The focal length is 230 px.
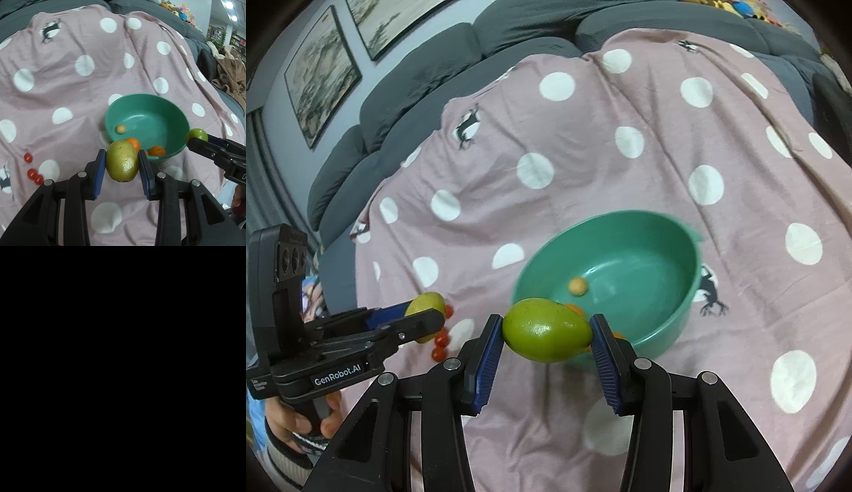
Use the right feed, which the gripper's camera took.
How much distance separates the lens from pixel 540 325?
0.10 metres

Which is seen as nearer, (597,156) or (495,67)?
(597,156)

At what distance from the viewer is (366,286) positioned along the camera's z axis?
52.0 cm

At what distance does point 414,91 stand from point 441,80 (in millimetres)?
102

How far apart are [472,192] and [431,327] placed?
34.2cm

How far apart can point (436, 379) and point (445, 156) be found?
48.0cm

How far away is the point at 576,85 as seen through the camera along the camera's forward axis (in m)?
0.35

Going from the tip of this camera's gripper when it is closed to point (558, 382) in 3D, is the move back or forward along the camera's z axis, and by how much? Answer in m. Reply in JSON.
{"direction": "forward", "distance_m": 0.097}

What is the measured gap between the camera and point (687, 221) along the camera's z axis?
1.088ft

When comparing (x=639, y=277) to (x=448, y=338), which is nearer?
(x=639, y=277)

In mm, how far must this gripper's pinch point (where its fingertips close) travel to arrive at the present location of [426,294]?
113

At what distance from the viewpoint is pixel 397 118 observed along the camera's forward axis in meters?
0.55

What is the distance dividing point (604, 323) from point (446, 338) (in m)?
0.36

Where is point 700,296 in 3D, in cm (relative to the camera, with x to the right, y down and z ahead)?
(18.1, 4.4, 23.2)

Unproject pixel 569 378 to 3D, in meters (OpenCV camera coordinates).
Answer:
(0.023, 0.128, 0.227)

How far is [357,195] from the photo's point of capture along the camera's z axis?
648 millimetres

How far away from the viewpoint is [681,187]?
345 mm

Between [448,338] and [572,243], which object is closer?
[572,243]

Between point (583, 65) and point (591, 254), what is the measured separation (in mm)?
386

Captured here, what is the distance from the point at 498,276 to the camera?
424mm

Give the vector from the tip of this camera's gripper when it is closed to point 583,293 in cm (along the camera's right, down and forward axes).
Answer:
(4.8, 1.1, 19.0)

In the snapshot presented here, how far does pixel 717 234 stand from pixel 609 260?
0.587 ft

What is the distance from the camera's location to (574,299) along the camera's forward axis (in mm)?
320

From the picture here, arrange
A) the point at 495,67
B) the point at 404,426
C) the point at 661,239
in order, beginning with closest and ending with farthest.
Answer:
the point at 404,426, the point at 661,239, the point at 495,67

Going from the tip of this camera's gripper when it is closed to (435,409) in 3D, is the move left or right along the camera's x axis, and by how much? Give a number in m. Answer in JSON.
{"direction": "left", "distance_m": 0.034}

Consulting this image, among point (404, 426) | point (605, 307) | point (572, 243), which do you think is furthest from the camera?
point (572, 243)

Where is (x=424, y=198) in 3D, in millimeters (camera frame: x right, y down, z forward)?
(-272, -134, 450)
